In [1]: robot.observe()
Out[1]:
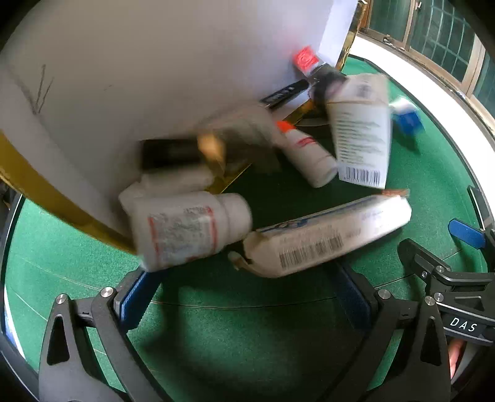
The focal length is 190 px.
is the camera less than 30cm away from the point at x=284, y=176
yes
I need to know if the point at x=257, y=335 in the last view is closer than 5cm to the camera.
no
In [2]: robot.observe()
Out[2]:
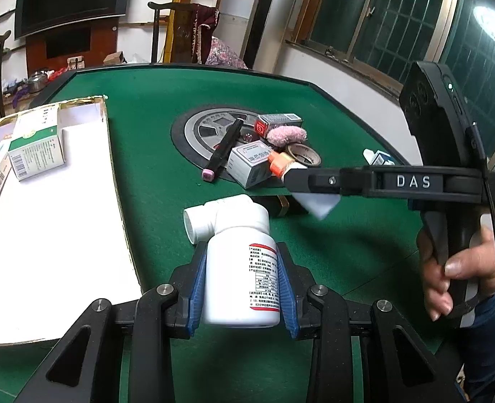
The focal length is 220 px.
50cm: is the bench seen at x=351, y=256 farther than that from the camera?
no
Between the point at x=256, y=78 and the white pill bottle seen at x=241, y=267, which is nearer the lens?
The white pill bottle seen at x=241, y=267, by the look of it.
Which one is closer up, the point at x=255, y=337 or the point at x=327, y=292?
The point at x=327, y=292.
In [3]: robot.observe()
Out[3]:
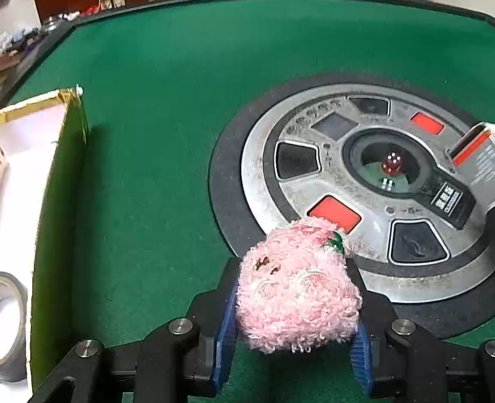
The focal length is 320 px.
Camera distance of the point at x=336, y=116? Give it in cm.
The camera is 23cm from the point at x=336, y=116.
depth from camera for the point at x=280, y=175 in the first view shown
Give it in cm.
About 15cm.
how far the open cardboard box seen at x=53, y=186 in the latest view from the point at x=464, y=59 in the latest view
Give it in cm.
Approximately 44cm.
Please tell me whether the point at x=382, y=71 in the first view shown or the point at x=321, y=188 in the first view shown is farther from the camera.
The point at x=382, y=71 in the first view shown is the farther one.
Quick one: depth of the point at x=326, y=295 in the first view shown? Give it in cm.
About 10cm from the camera.
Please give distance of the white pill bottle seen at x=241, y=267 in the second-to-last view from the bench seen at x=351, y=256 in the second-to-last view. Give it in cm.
Straight line: 18cm.
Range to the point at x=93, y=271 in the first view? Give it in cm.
It's 11cm away.
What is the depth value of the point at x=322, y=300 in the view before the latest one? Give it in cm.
It's roughly 7cm from the lens.
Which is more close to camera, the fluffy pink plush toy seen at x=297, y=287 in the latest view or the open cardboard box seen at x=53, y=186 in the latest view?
The fluffy pink plush toy is the nearer one.
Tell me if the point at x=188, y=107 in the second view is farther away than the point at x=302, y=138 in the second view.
yes
